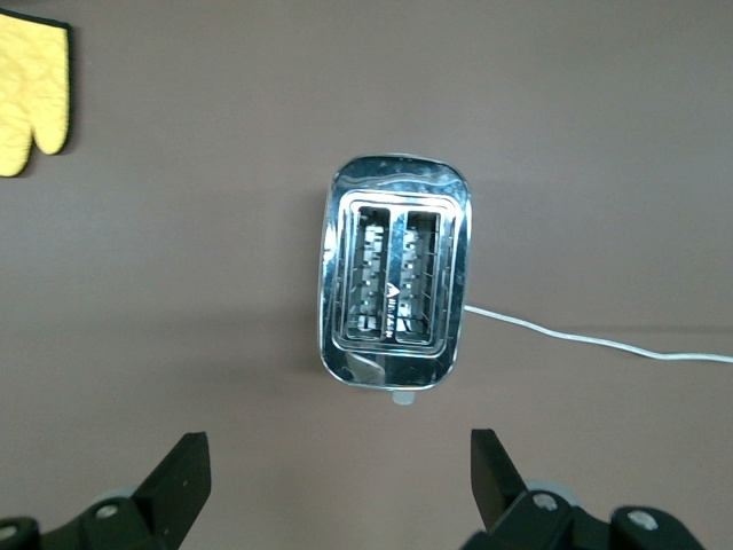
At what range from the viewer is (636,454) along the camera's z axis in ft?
2.168

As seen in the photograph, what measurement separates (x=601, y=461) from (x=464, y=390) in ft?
0.778

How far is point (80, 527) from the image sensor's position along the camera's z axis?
100mm

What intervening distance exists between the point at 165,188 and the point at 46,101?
7.63 inches

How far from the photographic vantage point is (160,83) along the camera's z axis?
2.048ft

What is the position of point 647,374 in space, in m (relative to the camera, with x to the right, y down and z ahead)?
(0.412, 0.144, 0.650)

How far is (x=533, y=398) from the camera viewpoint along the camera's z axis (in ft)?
2.151

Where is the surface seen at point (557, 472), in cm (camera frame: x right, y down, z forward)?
(28.4, 29.6, 66.5)

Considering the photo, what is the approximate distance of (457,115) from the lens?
624mm

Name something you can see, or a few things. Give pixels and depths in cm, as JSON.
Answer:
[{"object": "toaster", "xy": [395, 275], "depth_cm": 46.7}]

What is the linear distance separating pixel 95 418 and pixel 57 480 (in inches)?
4.56

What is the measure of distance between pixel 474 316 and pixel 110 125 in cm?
59.2

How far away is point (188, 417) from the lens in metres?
0.663

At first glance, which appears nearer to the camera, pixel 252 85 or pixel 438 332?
pixel 438 332

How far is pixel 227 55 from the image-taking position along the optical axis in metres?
0.621

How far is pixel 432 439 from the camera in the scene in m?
0.662

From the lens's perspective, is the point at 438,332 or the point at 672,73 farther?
the point at 672,73
